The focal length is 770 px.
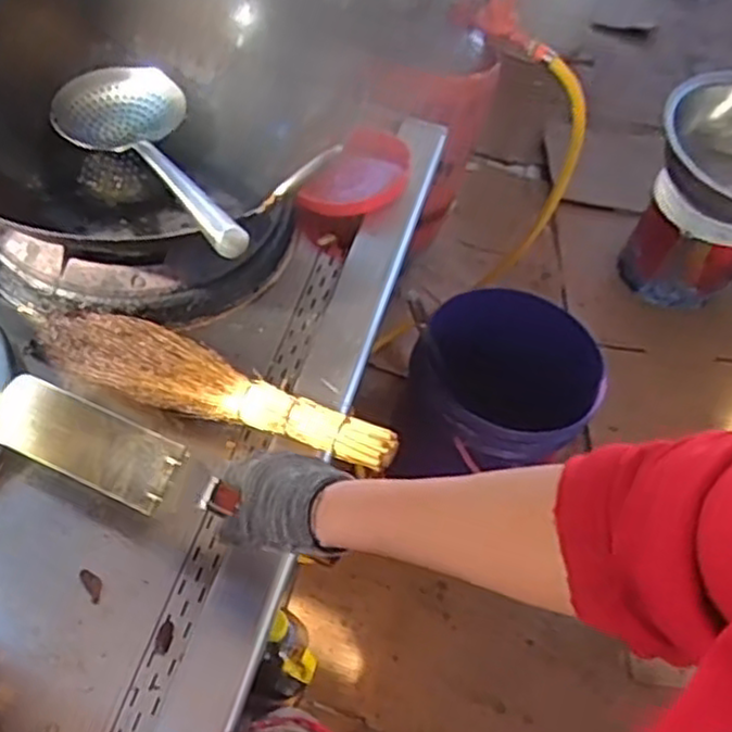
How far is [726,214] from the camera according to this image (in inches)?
67.51

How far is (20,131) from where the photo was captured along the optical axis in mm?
823

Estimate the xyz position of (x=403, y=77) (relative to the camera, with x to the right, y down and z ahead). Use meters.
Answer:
(0.046, -0.466, 1.370)

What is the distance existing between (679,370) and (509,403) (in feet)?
1.955

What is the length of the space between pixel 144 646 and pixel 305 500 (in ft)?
0.767

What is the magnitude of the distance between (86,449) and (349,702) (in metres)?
0.818

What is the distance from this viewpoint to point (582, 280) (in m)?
1.922

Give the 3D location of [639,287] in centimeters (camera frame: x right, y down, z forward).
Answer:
(57.8, -16.0, 191.6)

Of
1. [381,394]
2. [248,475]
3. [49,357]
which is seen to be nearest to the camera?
[248,475]

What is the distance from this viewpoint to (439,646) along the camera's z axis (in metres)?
1.392

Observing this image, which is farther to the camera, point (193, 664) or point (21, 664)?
point (193, 664)

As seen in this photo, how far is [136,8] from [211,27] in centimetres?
12.4

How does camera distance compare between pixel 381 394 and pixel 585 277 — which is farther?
pixel 585 277

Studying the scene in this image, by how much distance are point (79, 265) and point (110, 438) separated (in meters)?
0.226

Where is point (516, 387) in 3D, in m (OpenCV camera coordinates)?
(0.250, 0.046, 1.457)

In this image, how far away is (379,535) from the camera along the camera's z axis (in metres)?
0.532

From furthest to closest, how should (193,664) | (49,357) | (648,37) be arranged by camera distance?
(648,37) > (193,664) > (49,357)

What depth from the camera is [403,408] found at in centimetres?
126.6

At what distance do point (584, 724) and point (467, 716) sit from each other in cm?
19.2

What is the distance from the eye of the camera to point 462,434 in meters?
1.280

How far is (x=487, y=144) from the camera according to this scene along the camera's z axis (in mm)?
2131

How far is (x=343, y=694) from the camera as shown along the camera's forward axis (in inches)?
51.15
